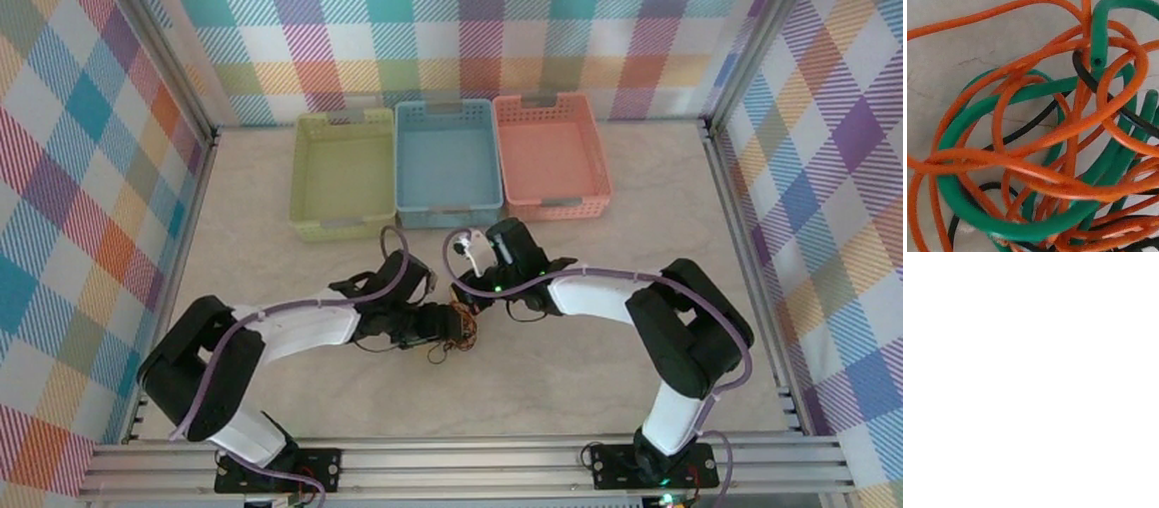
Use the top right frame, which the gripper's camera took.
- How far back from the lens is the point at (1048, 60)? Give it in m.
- 0.11m
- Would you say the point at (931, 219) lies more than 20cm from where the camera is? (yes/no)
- no
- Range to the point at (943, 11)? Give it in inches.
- 4in
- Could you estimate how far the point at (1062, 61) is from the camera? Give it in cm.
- 11cm
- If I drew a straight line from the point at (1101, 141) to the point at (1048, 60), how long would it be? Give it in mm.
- 33mm
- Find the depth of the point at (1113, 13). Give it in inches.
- 5in
